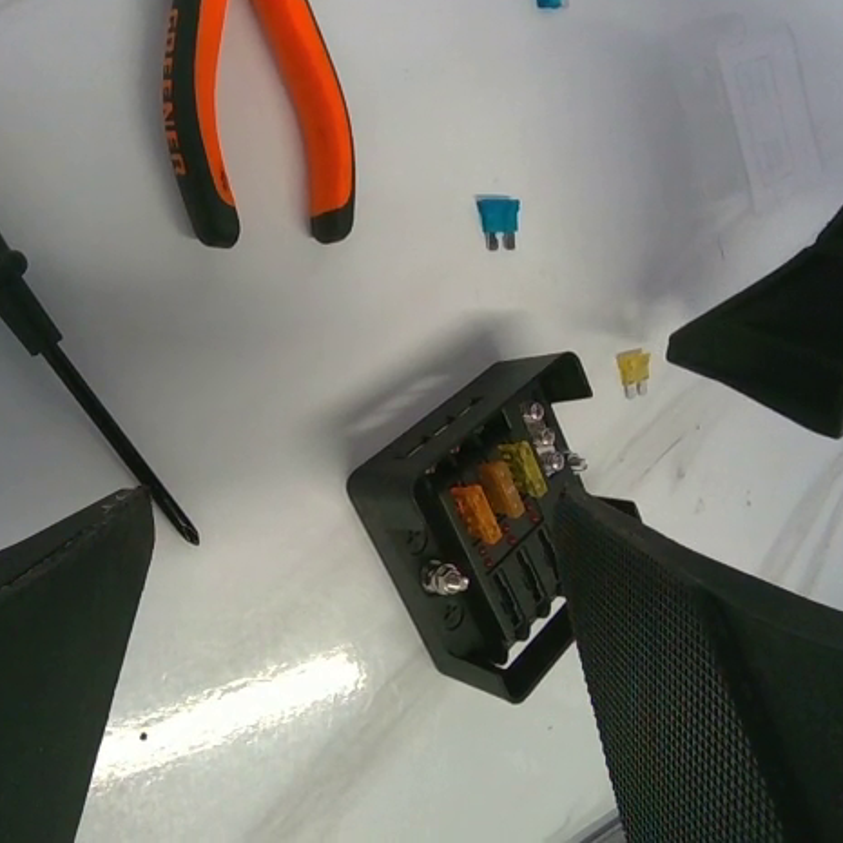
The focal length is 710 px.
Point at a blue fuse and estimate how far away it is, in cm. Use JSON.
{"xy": [499, 209], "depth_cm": 26.5}
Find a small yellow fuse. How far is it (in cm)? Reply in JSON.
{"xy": [635, 361], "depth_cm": 31.3}
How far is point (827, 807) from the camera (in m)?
0.066
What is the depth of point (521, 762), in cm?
26.6
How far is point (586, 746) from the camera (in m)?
0.287
